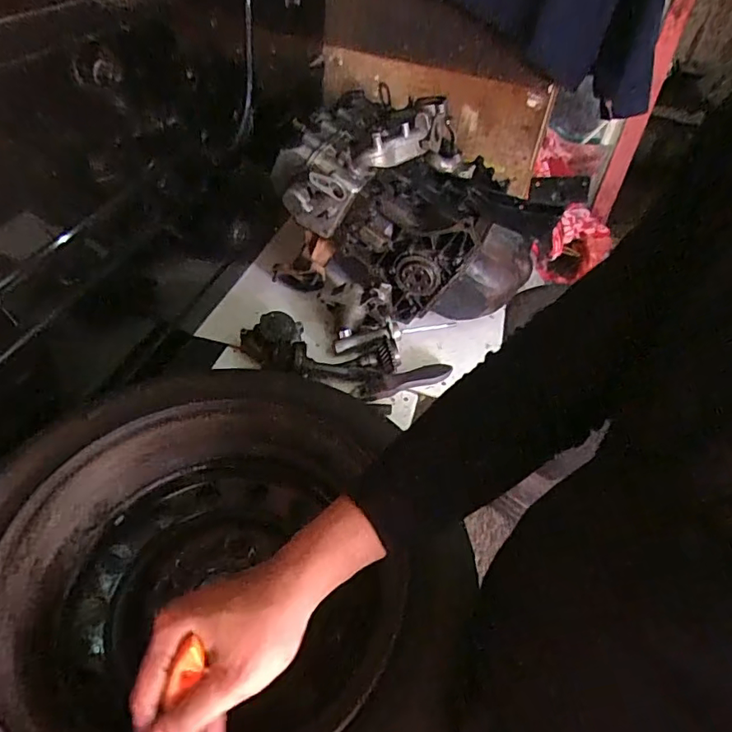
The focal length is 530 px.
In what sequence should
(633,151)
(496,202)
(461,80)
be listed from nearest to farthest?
1. (496,202)
2. (461,80)
3. (633,151)

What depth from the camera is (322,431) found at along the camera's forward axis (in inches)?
27.69

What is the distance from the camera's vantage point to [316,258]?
106.2cm

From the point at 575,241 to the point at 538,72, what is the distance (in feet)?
3.70

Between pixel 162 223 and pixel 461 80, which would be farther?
pixel 461 80

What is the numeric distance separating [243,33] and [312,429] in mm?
764

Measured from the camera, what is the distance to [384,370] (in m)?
0.93

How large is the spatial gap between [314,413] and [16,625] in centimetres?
35.9

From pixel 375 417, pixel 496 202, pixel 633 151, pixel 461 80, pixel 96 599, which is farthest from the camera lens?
pixel 633 151

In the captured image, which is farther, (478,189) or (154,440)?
(478,189)

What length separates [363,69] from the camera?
3.885 ft

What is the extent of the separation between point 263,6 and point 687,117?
7.023 ft

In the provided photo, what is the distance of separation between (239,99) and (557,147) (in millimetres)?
1685

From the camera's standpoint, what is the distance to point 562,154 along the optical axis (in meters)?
2.37

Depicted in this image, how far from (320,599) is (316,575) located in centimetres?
1.8

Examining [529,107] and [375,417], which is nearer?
[375,417]

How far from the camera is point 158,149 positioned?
847 mm

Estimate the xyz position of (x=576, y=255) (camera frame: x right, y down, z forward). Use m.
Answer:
(0.854, -0.446, 2.080)

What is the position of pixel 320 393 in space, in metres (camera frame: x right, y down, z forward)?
(-0.060, 0.036, 0.715)

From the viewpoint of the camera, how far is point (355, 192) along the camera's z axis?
89.4 cm

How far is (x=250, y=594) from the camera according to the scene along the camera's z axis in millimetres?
345

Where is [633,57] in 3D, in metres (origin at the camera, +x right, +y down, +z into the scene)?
(0.552, -0.637, 1.043)

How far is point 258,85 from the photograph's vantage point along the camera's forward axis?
1.32m
